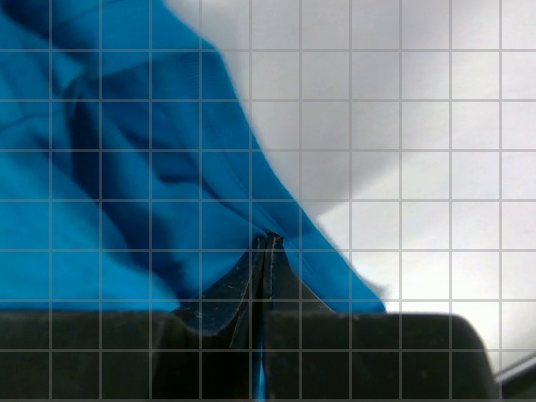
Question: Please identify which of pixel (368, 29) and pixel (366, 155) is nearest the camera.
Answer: pixel (368, 29)

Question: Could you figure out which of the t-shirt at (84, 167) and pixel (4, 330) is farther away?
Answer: t-shirt at (84, 167)

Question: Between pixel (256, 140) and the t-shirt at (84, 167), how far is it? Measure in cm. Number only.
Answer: 5.9

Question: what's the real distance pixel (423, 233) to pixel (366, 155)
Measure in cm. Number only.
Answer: 5.8

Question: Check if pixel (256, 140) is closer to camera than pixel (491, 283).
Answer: Yep

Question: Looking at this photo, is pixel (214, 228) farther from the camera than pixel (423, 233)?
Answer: Nope

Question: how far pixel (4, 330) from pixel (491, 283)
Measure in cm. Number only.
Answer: 23.7

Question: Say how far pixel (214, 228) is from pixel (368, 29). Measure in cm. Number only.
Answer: 9.0

